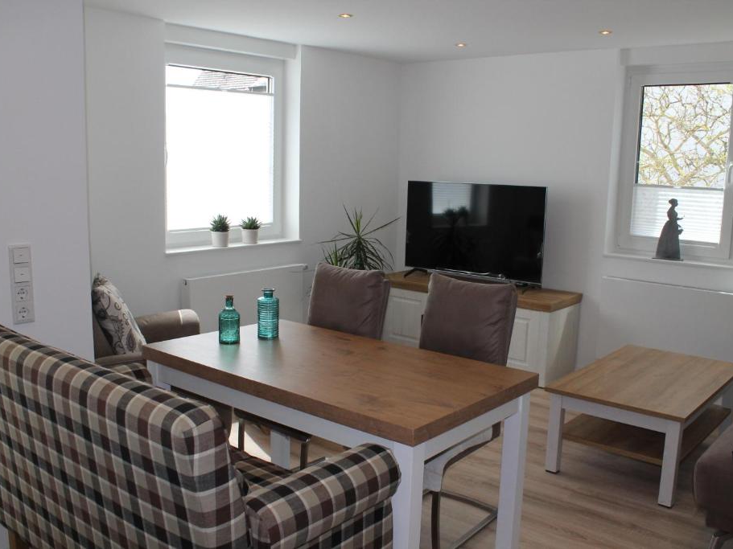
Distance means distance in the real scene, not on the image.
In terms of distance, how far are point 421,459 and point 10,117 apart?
1.72 meters

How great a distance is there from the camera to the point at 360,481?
1.91 meters

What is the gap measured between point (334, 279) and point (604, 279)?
2719 mm

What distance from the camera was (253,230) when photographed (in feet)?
17.7

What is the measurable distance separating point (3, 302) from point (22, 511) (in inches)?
27.3

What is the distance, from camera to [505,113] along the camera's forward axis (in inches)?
230

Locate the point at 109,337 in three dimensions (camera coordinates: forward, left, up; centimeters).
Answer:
(366, 131, -32)

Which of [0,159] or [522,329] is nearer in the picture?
[0,159]

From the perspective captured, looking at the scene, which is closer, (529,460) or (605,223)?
(529,460)

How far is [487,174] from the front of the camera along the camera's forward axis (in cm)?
601

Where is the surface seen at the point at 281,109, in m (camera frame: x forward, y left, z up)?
(5.68, 0.67, 1.30)

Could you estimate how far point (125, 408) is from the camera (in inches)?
67.0

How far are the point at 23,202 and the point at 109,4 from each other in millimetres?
2185

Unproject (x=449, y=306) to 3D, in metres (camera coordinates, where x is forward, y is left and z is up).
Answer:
(3.23, -0.37, -0.14)

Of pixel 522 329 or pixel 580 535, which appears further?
pixel 522 329

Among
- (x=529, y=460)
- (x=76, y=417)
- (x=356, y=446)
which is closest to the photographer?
(x=76, y=417)

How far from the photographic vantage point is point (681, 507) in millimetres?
3516

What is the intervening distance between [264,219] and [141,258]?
1.27 meters

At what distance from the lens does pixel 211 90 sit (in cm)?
521

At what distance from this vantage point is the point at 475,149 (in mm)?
6052

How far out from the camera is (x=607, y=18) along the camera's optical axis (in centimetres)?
413

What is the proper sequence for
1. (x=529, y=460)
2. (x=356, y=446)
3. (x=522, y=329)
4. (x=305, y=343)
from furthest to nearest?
(x=522, y=329)
(x=529, y=460)
(x=305, y=343)
(x=356, y=446)

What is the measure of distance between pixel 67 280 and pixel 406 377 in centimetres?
127
